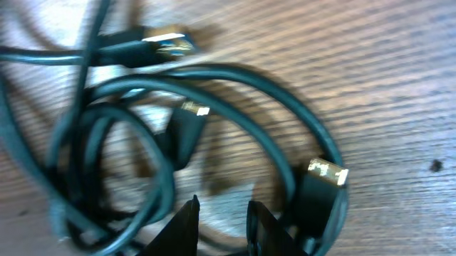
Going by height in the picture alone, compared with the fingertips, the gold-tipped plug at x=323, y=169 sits higher.
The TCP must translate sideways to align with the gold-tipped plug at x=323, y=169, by 3.5 centimetres to the right.
